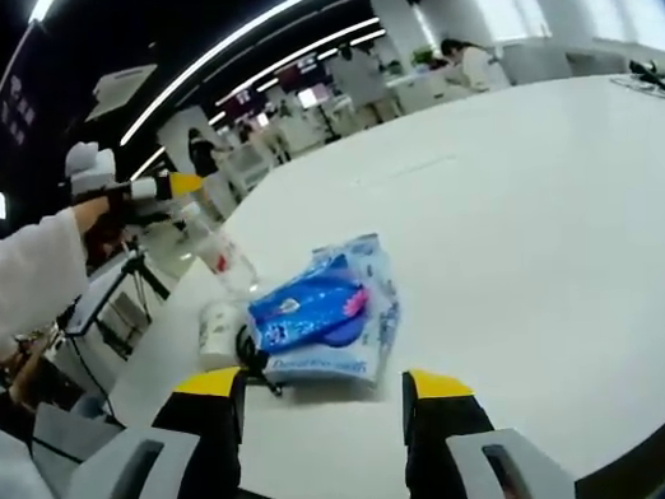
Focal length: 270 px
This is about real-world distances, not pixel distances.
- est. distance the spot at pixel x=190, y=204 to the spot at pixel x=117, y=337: 60 in
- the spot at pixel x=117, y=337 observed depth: 48 in
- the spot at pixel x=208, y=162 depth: 129 in
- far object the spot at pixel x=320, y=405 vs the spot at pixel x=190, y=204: the spot at pixel x=190, y=204
